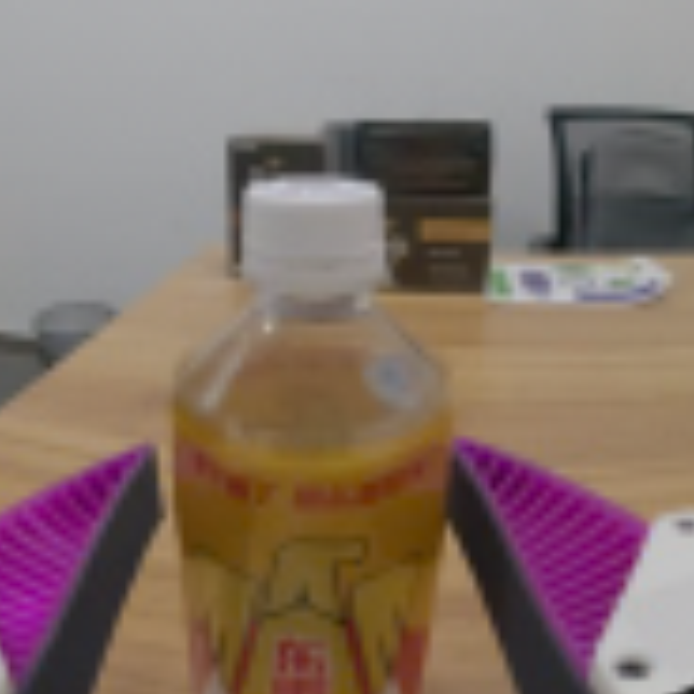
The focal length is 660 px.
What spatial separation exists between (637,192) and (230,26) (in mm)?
1155

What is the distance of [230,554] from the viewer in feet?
0.428

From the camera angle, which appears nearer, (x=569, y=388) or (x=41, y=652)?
(x=41, y=652)

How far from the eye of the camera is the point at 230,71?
168.2cm

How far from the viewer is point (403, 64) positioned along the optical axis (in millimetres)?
1647

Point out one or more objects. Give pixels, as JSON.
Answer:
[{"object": "clear plastic bottle", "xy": [313, 486]}]

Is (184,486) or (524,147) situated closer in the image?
(184,486)

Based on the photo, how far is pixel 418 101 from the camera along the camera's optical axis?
168.5 centimetres

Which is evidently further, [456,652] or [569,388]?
[569,388]

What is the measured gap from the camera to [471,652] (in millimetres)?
232

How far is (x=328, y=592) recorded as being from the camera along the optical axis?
0.130 meters

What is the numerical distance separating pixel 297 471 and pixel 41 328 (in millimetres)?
1852

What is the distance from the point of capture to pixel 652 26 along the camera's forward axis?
5.106 ft

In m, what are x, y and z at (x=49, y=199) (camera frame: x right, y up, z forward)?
(-0.926, 0.424, 1.864)

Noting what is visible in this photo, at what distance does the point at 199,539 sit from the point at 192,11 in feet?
5.943

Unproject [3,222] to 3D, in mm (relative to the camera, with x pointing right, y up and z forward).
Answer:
(-1111, 359, 1907)

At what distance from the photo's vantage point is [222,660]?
145 millimetres

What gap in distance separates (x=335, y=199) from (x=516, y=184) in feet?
5.749
